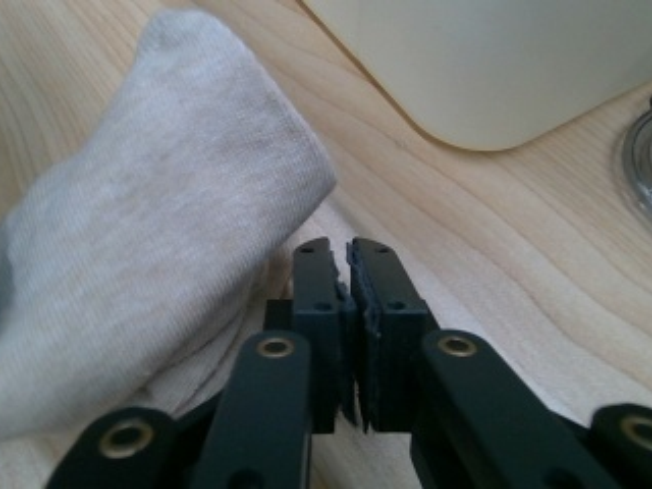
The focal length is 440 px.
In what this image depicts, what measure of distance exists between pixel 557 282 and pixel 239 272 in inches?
3.45

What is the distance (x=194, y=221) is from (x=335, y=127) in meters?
0.07

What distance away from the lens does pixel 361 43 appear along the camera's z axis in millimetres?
145

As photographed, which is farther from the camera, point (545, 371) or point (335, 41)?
point (335, 41)

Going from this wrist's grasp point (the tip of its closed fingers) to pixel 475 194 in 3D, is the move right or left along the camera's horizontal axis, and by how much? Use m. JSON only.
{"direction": "right", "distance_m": 0.041}

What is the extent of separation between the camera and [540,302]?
119 mm

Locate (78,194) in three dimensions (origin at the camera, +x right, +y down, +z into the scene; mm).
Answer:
(-47, -9, 81)

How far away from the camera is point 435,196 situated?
132 millimetres

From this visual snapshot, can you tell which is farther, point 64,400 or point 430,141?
point 430,141

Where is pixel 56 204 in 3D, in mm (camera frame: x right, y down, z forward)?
(-51, -8, 81)

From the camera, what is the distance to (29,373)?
2.78 inches

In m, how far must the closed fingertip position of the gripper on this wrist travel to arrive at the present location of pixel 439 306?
0.03

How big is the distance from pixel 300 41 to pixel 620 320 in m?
0.13

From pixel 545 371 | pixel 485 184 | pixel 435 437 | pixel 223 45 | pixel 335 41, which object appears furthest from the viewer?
pixel 335 41

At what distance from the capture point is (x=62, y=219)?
0.261 ft

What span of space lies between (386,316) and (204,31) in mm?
64

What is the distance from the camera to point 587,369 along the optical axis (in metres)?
0.11

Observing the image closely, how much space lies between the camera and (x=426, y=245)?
12.4cm

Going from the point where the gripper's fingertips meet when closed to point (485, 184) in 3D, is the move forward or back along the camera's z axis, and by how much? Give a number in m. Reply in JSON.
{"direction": "forward", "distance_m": 0.023}

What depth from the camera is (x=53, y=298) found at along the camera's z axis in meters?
0.07

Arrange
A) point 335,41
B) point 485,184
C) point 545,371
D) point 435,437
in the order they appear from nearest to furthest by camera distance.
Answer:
1. point 435,437
2. point 545,371
3. point 485,184
4. point 335,41

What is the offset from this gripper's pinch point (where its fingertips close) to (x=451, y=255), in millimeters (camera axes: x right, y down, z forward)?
(31, -3, 11)

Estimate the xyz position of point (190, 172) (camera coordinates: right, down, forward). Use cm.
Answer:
(-2.6, -1.4, 8.2)

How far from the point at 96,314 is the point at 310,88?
10.5 centimetres

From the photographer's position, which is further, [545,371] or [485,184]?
[485,184]

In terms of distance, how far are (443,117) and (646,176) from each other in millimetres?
65

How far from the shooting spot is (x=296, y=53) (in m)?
0.16
